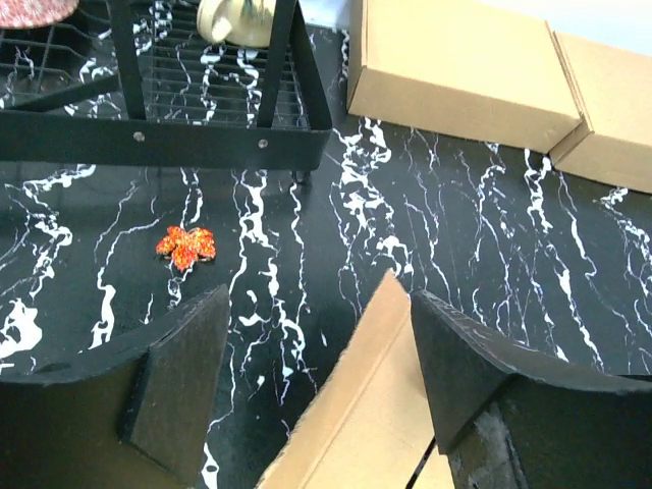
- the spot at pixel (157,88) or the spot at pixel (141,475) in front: the spot at pixel (141,475)
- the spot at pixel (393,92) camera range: 16.6 inches
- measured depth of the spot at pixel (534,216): 17.4 inches
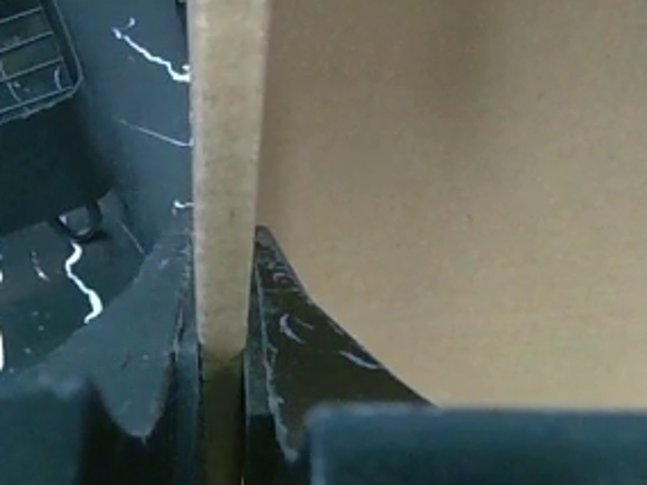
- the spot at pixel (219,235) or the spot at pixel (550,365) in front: the spot at pixel (219,235)
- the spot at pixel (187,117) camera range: 13.4 inches
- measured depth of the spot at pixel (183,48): 14.0 inches
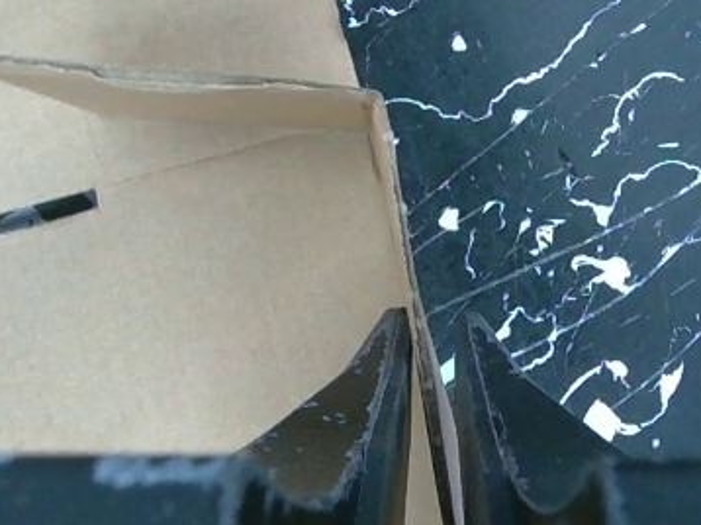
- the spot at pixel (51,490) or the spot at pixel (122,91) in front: the spot at pixel (51,490)
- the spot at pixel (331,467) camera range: 3.1 inches
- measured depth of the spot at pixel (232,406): 7.0 inches
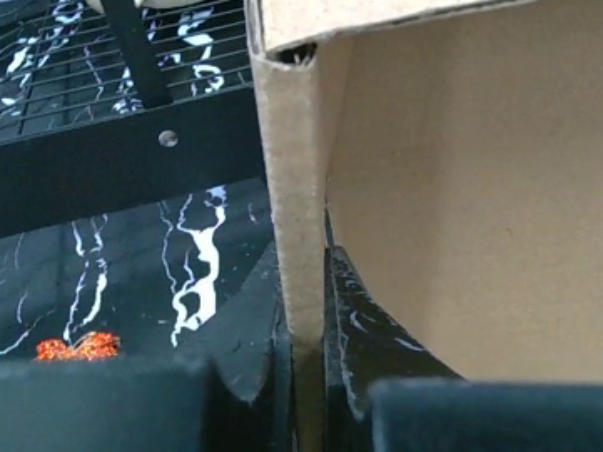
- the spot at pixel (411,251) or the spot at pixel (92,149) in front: the spot at pixel (411,251)
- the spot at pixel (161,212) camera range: 13.0 inches
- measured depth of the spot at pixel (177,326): 11.3 inches
